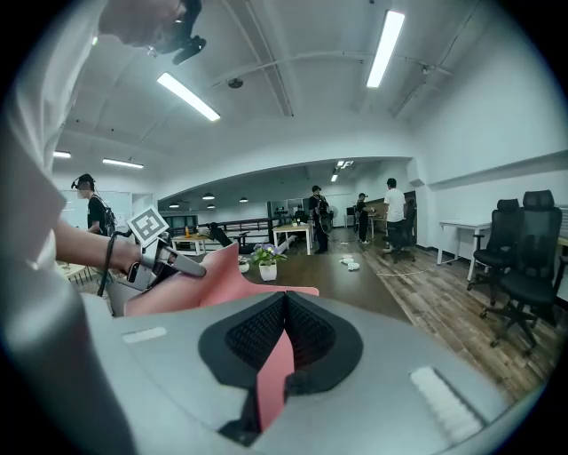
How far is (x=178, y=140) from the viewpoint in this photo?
2845mm

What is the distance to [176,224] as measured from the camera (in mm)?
4903

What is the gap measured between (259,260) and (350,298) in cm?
33.0

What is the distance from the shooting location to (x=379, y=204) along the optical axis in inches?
161.79

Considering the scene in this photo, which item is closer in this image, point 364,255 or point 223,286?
point 223,286

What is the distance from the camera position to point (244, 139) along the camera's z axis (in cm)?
279.7

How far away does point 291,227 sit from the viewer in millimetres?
2953

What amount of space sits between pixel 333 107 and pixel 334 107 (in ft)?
0.065

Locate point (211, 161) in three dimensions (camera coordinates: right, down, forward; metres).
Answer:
(-1.977, -1.658, 3.052)

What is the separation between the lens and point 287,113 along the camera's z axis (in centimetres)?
243.9

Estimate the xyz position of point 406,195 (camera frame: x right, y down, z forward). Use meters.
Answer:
(3.017, -0.726, 2.701)

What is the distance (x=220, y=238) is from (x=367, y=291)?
2446mm

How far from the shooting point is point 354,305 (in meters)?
0.306

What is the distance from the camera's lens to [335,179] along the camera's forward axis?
5.112 metres

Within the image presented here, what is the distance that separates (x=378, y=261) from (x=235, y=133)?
166.58 inches

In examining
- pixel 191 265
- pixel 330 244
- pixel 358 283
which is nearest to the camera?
pixel 191 265

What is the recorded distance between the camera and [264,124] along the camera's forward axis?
2646 millimetres

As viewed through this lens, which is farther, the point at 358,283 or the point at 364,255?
the point at 364,255

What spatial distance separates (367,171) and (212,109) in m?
5.202

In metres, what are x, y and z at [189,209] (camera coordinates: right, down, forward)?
(-4.055, -0.634, 4.830)

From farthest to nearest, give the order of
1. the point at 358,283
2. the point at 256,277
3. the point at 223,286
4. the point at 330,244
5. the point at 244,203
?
the point at 244,203 → the point at 330,244 → the point at 256,277 → the point at 358,283 → the point at 223,286

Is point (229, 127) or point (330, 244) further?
point (330, 244)

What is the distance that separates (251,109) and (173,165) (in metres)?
3.124
